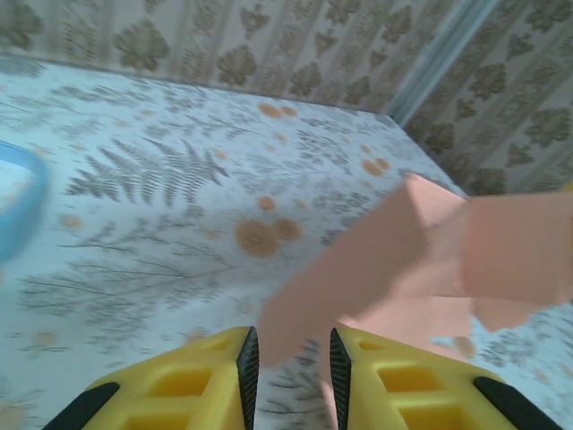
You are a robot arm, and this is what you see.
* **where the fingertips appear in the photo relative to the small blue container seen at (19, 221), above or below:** below
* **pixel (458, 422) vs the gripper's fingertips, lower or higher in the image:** lower
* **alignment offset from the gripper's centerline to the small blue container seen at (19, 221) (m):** 0.165 left, 0.022 down
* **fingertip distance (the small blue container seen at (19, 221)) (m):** 0.203
